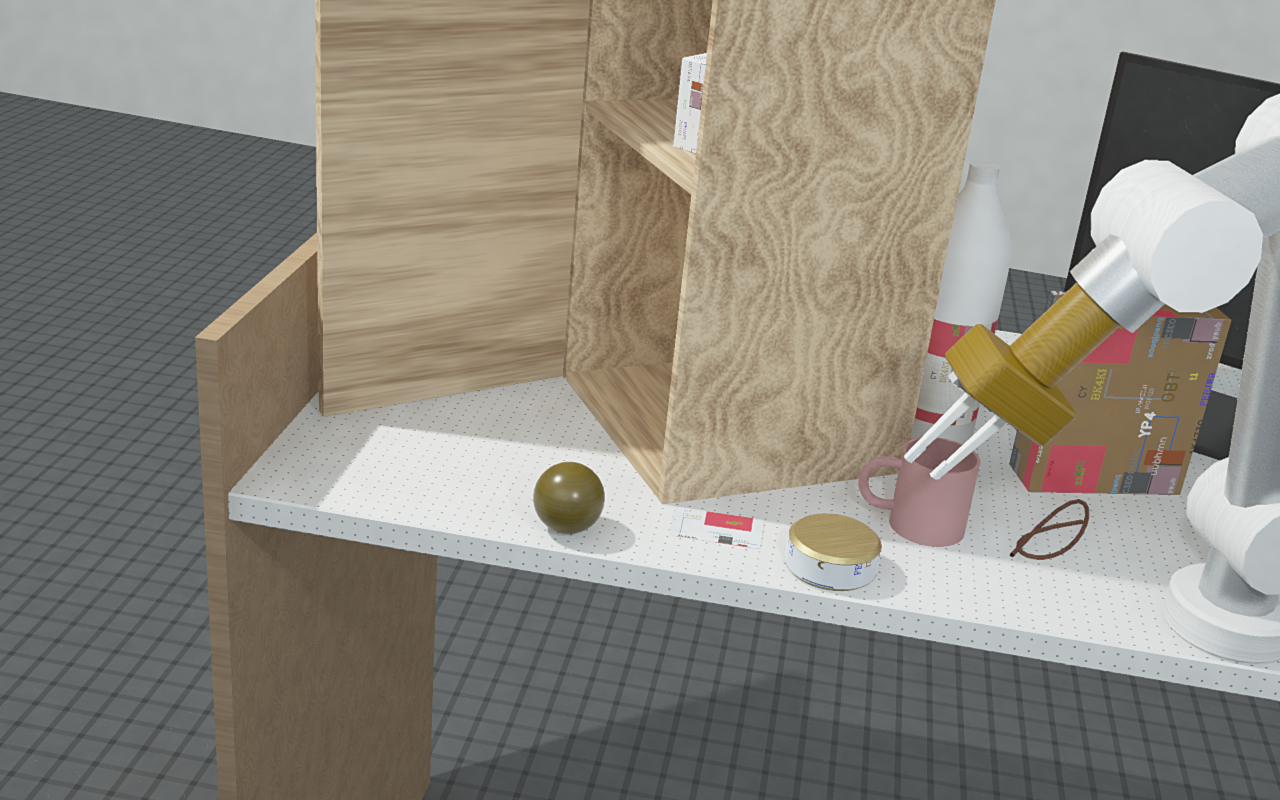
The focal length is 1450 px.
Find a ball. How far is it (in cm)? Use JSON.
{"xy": [569, 497], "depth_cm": 130.2}
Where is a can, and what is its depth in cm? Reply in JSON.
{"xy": [833, 552], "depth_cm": 128.7}
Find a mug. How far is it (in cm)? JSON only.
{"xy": [925, 497], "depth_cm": 136.0}
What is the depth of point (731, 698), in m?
2.670
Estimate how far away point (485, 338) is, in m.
1.563
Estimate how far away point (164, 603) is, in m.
2.777
